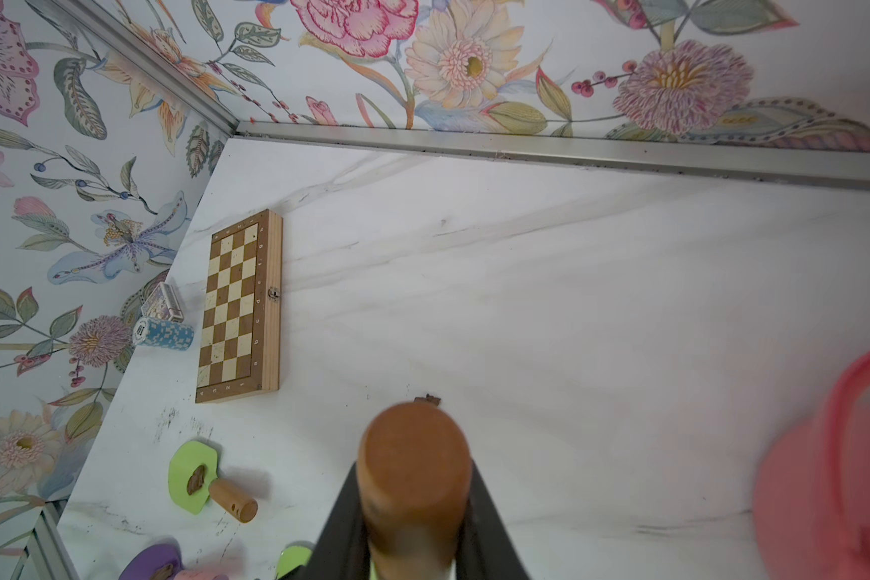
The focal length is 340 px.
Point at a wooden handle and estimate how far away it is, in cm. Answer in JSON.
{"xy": [415, 455], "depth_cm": 6.5}
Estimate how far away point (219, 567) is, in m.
0.403
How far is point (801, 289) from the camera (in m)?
0.240
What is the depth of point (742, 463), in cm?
23.2
